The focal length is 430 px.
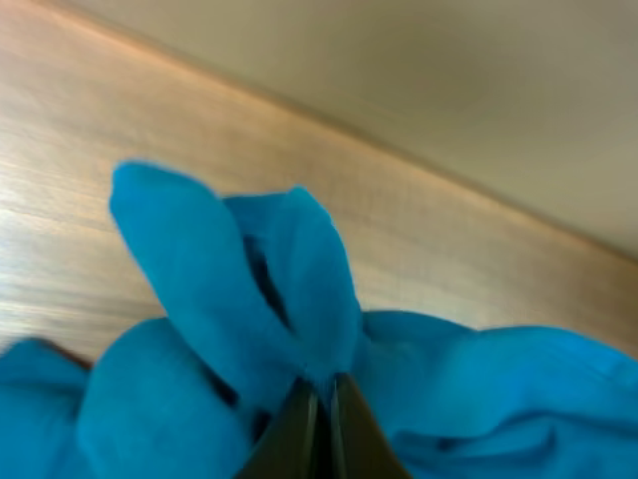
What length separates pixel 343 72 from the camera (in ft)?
1.22

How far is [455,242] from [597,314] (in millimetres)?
271

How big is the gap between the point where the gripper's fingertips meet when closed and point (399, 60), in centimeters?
30.5

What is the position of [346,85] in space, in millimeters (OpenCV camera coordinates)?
(25, -138, 388)

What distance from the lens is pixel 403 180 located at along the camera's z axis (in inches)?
19.44

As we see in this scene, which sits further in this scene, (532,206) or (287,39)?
(532,206)

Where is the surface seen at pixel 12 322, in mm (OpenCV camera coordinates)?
(-226, 61, 320)

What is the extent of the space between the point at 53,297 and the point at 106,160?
0.12 m

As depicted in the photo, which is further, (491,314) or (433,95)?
(491,314)

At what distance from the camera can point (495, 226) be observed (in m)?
0.54

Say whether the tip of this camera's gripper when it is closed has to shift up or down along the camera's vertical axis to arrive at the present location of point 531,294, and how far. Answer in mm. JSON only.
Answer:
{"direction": "down", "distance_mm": 38}

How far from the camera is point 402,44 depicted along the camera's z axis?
12.51 inches

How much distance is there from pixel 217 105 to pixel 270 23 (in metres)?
0.11

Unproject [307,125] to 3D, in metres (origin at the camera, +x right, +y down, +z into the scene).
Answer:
(-0.012, -0.119, 0.453)

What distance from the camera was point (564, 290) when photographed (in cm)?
57.9

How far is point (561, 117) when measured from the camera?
0.36 m

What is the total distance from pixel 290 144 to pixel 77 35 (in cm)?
20.7

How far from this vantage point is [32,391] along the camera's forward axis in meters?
0.30

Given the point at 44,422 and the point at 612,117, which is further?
the point at 612,117

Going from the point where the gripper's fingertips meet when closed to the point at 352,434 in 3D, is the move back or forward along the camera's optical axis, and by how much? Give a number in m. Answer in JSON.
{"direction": "back", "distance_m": 0.030}

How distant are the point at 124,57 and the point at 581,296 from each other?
62.8 cm

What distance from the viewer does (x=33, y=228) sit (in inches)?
13.24

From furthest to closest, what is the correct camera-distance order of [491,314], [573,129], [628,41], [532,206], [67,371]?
[532,206] → [491,314] → [573,129] → [67,371] → [628,41]

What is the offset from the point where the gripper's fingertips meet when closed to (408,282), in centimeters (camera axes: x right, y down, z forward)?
(9.7, 1.4, 37.8)

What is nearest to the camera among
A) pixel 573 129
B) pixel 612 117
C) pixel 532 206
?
pixel 612 117

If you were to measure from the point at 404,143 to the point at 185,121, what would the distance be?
0.23m

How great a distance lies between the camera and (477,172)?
497 millimetres
